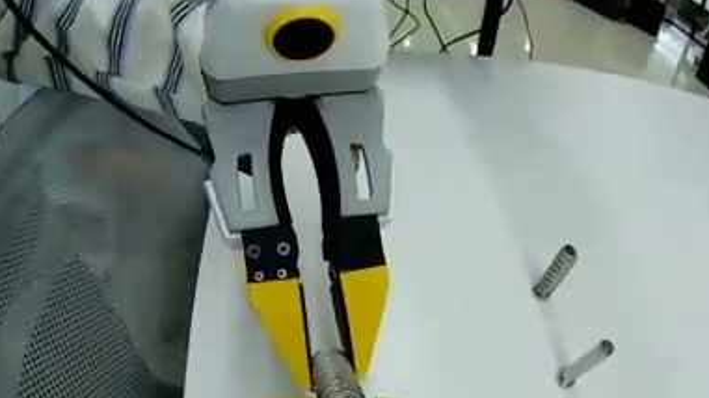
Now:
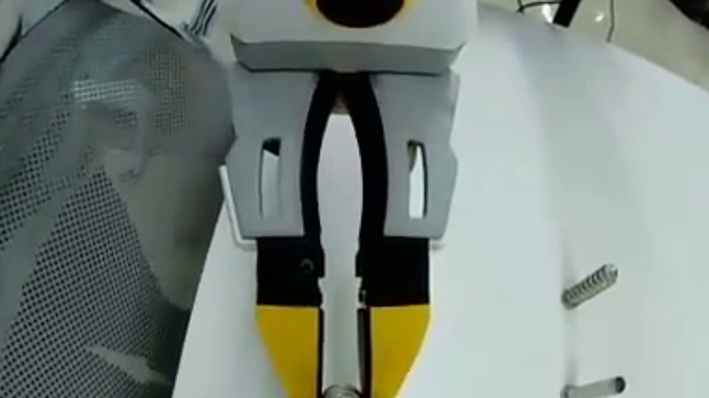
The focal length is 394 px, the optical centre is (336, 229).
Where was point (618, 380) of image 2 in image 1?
[605, 343]
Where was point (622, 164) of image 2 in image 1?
[562, 161]
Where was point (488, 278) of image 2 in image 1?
[458, 290]
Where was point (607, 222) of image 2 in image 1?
[559, 215]
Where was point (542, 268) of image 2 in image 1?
[506, 267]
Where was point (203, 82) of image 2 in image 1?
[161, 166]
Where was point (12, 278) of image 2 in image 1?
[10, 358]
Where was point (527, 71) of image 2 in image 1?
[455, 102]
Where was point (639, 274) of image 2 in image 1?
[602, 252]
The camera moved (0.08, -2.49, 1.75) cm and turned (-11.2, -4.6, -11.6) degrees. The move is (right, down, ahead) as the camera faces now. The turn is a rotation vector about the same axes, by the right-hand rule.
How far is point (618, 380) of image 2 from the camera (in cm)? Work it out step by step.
Same point in image 1: (605, 343)
Lens distortion: too large to triangulate
Depth ≈ 18.1 cm
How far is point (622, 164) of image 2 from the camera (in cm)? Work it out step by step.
Same point in image 1: (562, 161)
Lens distortion: too large to triangulate
Depth ≈ 33.6 cm
